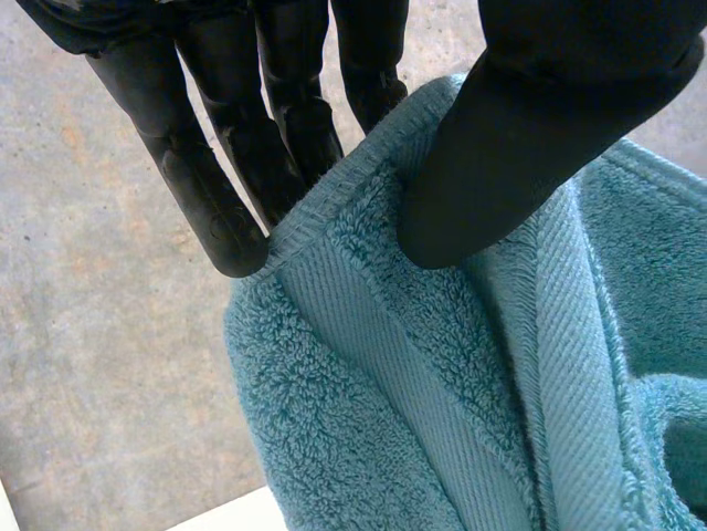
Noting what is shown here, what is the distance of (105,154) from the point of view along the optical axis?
62.9cm

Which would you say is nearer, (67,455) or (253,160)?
(253,160)

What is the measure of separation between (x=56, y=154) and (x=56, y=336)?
0.26 metres

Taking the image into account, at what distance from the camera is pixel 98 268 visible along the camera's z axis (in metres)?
0.63

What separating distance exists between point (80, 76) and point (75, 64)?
0.057 feet

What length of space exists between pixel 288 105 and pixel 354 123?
0.62m

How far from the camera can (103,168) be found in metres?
0.63

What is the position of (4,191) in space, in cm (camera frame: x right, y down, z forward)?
(-48.6, -10.7, 59.7)

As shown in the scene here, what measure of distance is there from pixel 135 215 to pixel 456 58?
0.61 m

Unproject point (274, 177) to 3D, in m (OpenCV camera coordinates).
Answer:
(-0.024, -0.028, 0.130)

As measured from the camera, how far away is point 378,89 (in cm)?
14.7

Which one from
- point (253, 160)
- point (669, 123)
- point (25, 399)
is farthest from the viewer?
point (669, 123)

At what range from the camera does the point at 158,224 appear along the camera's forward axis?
0.65 meters

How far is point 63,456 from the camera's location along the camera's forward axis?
614 mm

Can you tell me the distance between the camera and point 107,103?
0.63 metres

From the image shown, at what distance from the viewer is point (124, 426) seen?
63.5cm

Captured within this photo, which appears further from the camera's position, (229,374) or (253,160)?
(229,374)
